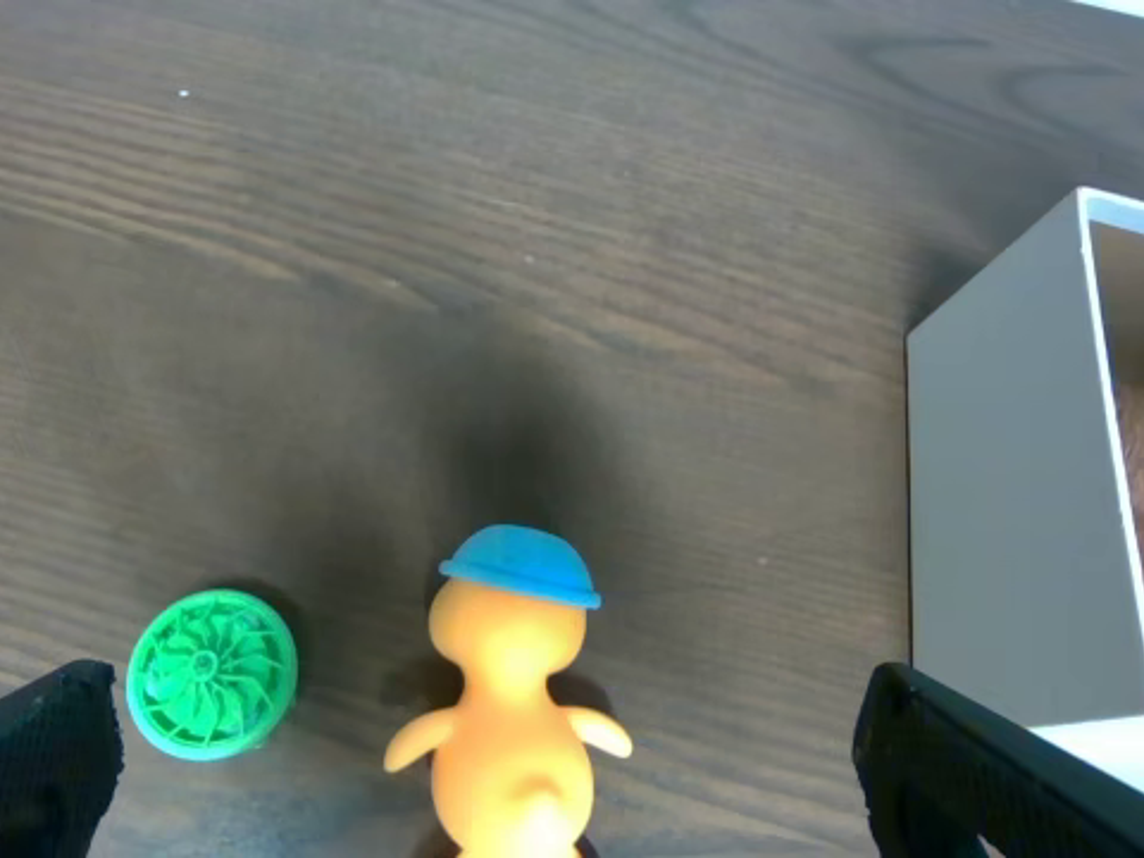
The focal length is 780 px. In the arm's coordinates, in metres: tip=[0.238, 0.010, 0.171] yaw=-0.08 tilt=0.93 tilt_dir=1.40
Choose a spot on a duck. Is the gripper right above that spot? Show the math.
Duck: pixel (511, 773)
Spot straight below the gripper: (402, 772)
Offset right in the picture ≈ 0.029 m
Offset up in the picture ≈ -0.001 m
Picture right, in the arm's axes = (cos(yaw), sin(yaw)) = (cos(-0.08), sin(-0.08)) = (0.997, -0.080)
Picture up, in the arm's axes = (-sin(yaw), cos(yaw)) = (0.080, 0.997)
Move = offset right × picture right + offset up × picture up = 0.029 × (0.997, -0.080) + (-0.001) × (0.080, 0.997) = (0.029, -0.003) m
Goal = tip + move = (0.238, 0.010) + (0.029, -0.003) = (0.267, 0.007) m
Distance to move = √(0.029² + (-0.003)²) = 0.029 m
Lined up (within 0.02 m)? 0.029 ≥ 0.02, so no
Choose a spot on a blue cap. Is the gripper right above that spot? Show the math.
Blue cap: pixel (515, 558)
Spot straight below the gripper: (402, 772)
Offset right in the picture ≈ 0.031 m
Offset up in the picture ≈ 0.063 m
Picture right, in the arm's axes = (cos(yaw), sin(yaw)) = (cos(-0.08), sin(-0.08)) = (0.997, -0.080)
Picture up, in the arm's axes = (-sin(yaw), cos(yaw)) = (0.080, 0.997)
Move = offset right × picture right + offset up × picture up = 0.031 × (0.997, -0.080) + 0.063 × (0.080, 0.997) = (0.036, 0.060) m
Goal = tip + move = (0.238, 0.010) + (0.036, 0.060) = (0.274, 0.070) m
Distance to move = √(0.036² + 0.060²) = 0.070 m
Lined up (within 0.02 m)? 0.070 ≥ 0.02, so no
